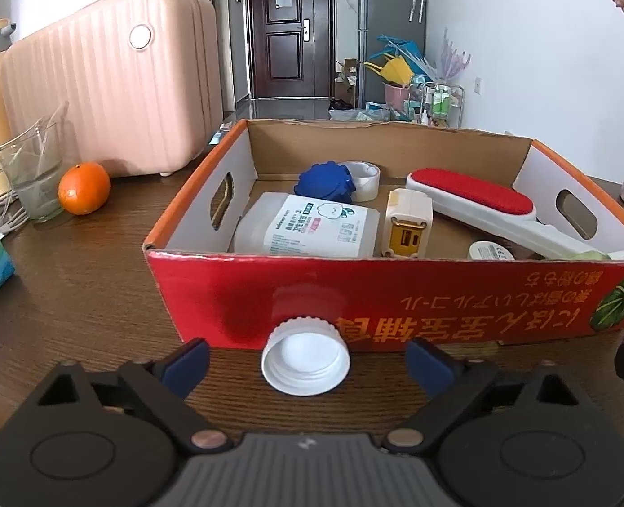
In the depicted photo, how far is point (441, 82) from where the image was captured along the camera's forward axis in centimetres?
181.9

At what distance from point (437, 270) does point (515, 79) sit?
4.765 ft

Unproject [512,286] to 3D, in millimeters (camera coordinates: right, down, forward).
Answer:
(99, 16, 144)

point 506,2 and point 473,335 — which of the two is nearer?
point 473,335

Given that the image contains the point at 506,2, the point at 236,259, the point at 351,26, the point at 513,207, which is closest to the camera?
the point at 236,259

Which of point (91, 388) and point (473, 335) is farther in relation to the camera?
point (473, 335)

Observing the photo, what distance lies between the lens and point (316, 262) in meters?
0.138

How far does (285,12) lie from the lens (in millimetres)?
3626

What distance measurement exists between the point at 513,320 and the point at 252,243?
159 mm

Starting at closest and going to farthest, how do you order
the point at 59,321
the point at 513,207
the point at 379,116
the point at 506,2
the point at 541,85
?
the point at 59,321, the point at 513,207, the point at 541,85, the point at 506,2, the point at 379,116

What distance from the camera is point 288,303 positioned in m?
0.155

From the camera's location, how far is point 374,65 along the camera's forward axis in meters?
2.316

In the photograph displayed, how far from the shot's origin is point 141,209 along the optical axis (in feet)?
1.064

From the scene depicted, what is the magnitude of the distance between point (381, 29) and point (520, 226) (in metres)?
2.844

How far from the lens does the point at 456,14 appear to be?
1.590 m

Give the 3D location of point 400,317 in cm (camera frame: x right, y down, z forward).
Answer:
(4.4, 3.2, 15.9)

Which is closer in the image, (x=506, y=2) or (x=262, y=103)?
(x=506, y=2)

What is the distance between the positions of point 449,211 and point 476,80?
66.23 inches

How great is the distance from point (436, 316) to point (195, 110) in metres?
0.335

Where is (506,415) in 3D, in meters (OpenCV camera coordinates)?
(0.044, 0.036, 0.060)

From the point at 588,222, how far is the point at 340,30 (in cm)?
456.8

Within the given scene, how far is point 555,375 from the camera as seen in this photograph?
7.4 centimetres

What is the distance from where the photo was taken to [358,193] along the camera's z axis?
314 millimetres
